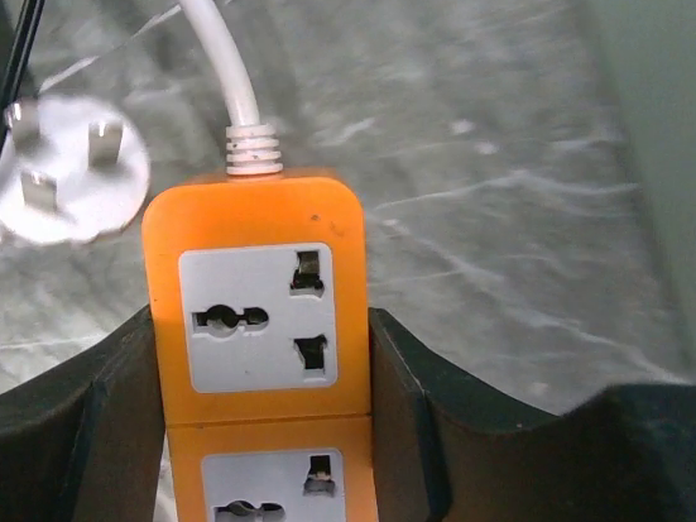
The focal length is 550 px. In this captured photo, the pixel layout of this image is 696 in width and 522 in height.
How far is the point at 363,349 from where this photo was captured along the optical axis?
128 millimetres

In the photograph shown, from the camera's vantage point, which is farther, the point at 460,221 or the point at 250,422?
the point at 460,221

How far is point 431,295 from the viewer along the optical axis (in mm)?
181

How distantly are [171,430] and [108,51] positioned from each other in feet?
0.338

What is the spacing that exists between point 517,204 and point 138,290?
121 mm

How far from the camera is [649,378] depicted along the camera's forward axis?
0.204 meters

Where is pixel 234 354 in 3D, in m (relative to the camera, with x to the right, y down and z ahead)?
(-0.026, 0.021, 0.124)

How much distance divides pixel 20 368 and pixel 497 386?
155 mm

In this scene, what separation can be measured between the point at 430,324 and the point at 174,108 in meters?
0.104

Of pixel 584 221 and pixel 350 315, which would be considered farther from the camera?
pixel 584 221

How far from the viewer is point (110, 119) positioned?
142 millimetres

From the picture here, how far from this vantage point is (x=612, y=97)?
6.89 inches

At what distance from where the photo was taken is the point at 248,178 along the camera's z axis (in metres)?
0.126

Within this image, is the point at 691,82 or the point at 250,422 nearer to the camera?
the point at 250,422

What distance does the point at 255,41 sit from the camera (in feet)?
0.500

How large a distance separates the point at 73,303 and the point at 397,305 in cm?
10.0

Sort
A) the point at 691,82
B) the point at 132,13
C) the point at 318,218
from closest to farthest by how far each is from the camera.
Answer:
1. the point at 318,218
2. the point at 132,13
3. the point at 691,82

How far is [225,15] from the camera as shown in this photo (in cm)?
14.9

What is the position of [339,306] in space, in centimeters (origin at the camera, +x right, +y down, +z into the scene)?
(-0.2, 1.0, 12.6)

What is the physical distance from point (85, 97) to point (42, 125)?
0.018 m

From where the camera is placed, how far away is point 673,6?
0.554 feet

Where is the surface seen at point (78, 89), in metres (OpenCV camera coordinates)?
(-0.075, -0.048, 0.146)

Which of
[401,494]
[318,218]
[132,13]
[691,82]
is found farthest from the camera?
[691,82]
